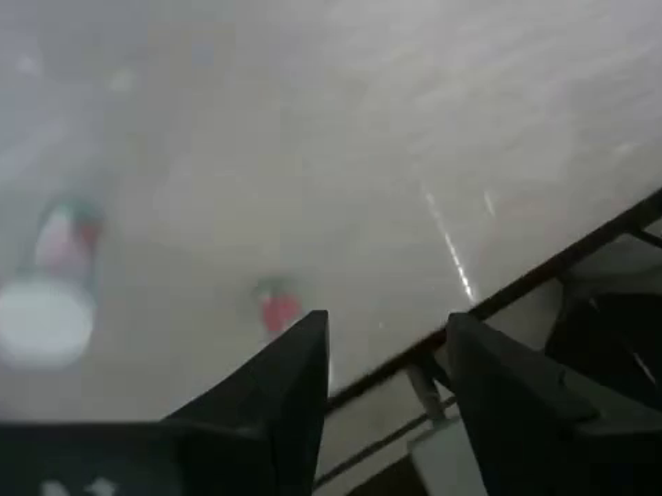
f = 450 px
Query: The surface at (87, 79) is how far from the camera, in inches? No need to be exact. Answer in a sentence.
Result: The surface at (87, 79) has a depth from the camera of 6 inches.
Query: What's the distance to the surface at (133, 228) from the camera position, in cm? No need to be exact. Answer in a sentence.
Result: The estimated depth of the surface at (133, 228) from the camera is 20 centimeters.
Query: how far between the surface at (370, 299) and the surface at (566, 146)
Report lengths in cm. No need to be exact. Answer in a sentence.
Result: The direct distance between the surface at (370, 299) and the surface at (566, 146) works out to 15 centimeters.
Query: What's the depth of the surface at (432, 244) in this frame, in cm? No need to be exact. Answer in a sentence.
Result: The range from the camera to the surface at (432, 244) is 26 centimeters.
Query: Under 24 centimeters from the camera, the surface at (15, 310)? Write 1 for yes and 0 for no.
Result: 1
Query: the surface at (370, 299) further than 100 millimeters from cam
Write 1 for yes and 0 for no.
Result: 1
